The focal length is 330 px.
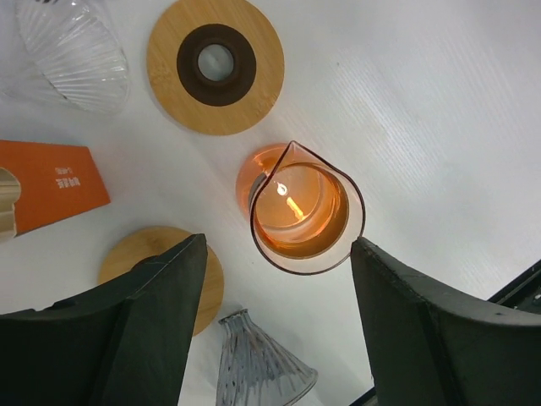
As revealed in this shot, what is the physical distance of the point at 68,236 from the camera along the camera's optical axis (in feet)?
1.02

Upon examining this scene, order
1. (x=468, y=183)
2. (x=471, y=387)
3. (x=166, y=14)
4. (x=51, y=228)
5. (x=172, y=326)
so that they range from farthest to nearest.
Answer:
(x=468, y=183) > (x=51, y=228) > (x=166, y=14) > (x=172, y=326) > (x=471, y=387)

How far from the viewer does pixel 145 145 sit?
304mm

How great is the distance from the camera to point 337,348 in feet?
1.21

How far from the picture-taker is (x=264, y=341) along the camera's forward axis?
34.6cm

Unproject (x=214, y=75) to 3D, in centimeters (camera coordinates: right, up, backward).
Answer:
(-5.4, 11.4, -29.5)

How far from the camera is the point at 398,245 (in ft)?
1.16

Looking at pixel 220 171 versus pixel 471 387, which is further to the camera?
pixel 220 171

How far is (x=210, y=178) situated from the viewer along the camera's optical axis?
0.32m

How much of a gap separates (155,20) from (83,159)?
0.14 meters

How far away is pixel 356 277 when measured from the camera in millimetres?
139

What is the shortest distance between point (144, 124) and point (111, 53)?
0.07 m

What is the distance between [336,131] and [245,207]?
115mm

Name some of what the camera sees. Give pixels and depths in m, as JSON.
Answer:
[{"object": "orange carafe", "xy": [300, 211], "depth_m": 0.329}, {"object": "dripper", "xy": [72, 50], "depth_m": 0.282}]

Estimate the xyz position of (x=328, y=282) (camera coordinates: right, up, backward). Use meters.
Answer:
(0.057, -0.083, -0.351)

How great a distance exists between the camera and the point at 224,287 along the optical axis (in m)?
0.34

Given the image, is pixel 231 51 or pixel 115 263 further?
pixel 115 263

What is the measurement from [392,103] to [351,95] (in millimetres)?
43
